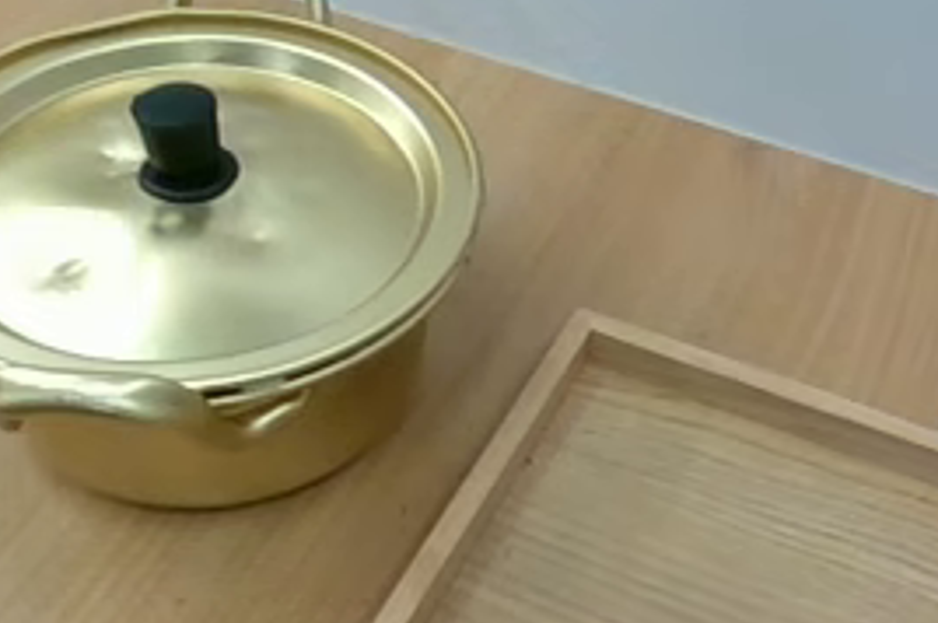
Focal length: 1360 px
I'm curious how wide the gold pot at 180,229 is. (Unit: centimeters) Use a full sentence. The real width of the gold pot at 180,229 is roughly 17.0 centimeters.
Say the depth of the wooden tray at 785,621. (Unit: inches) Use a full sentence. Along the camera's viewing axis, the wooden tray at 785,621 is 15.3 inches out.
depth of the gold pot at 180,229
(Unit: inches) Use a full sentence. The distance from the camera to the gold pot at 180,229 is 14.8 inches.
